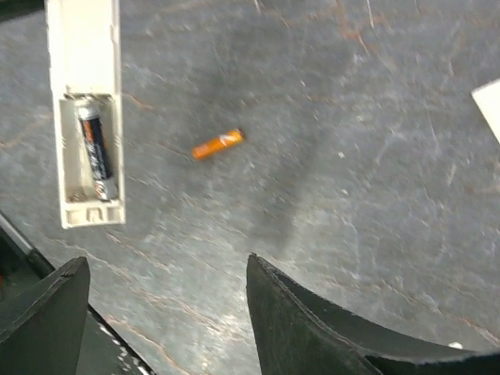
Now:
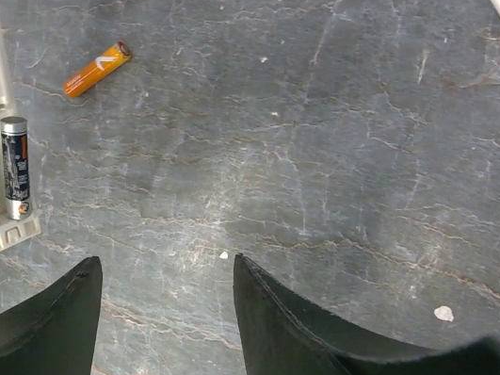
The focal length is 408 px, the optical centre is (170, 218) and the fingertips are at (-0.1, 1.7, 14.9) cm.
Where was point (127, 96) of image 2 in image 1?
[237, 164]
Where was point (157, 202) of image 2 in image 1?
[248, 241]
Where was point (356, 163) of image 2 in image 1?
[399, 233]
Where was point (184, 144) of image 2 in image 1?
[274, 203]
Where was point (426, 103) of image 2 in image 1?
[452, 199]
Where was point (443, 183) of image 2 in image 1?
[461, 254]
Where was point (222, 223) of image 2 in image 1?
[295, 262]
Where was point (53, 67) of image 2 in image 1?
[184, 136]
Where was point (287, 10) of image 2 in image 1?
[361, 126]
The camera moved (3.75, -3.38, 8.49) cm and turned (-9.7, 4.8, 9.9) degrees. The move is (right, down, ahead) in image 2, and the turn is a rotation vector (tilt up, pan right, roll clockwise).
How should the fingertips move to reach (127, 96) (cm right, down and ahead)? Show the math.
Match in image 1: (237, 164)
Lens distortion: small
Without the rotation = (237, 164) rotated by (9.7, -4.8, -9.9) degrees = (188, 84)
Parallax in x = 188 - 127 = 61 px
Pixels from centre = 188 - 170 = 18 px
Depth = (focal length * move right - pixels from centre * move ahead) / parallax = (408 * 3.75 - 18 * 8.49) / 61 = (1530 - 152.82) / 61 = 1377.18 / 61 = 22.6 cm
Right of the camera = (x - centre x) * depth / focal length = (127 - 170) * 22.6 / 408 = -2.4 cm
Down from the camera = (y - centre y) * depth / focal length = (96 - 218) * 22.6 / 408 = -6.8 cm
From the fingertips = (right, down, depth) - fingertips = (-2.4, -6.8, 22.6) - (-0.1, 1.7, 14.9) = (-2.3, -8.5, 7.7) cm
Between the fingers? no
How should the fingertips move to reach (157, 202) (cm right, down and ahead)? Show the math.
Match in image 1: (248, 241)
Lens distortion: small
Without the rotation = (248, 241) rotated by (9.7, -4.8, -9.9) degrees = (210, 161)
Parallax in x = 210 - 157 = 53 px
Pixels from centre = 210 - 170 = 40 px
Depth = (focal length * move right - pixels from centre * move ahead) / parallax = (408 * 3.75 - 40 * 8.49) / 53 = (1530 - 339.6) / 53 = 1190.4 / 53 = 22.5 cm
Right of the camera = (x - centre x) * depth / focal length = (157 - 170) * 22.5 / 408 = -0.7 cm
Down from the camera = (y - centre y) * depth / focal length = (202 - 218) * 22.5 / 408 = -0.9 cm
From the fingertips = (right, down, depth) - fingertips = (-0.7, -0.9, 22.5) - (-0.1, 1.7, 14.9) = (-0.6, -2.6, 7.6) cm
Between the fingers? no
